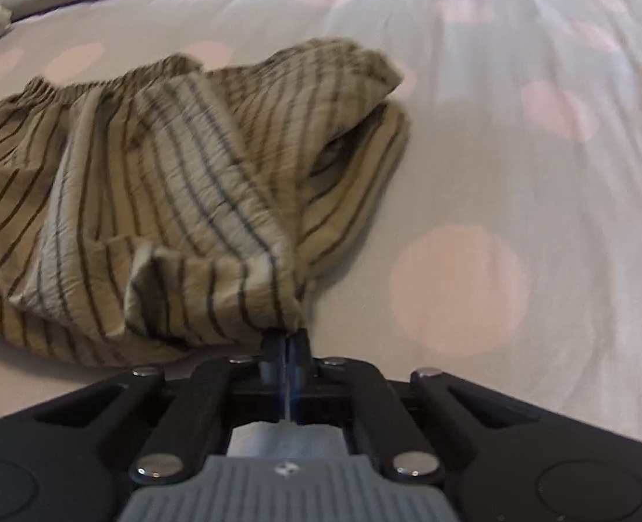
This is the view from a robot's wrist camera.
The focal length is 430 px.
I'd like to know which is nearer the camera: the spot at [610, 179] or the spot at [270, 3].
the spot at [610, 179]

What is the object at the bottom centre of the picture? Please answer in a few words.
A black and grey gripper

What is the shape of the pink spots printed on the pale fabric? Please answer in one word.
Round

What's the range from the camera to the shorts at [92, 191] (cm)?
17.3 cm

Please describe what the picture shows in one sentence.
A gripper is positioned at the edge of a crumpled beige garment with dark stripes, which lies on a pale fabric with pink spots.

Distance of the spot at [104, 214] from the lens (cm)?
17.4 cm

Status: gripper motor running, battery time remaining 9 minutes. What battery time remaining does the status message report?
The reported battery time remaining is 9 minutes.

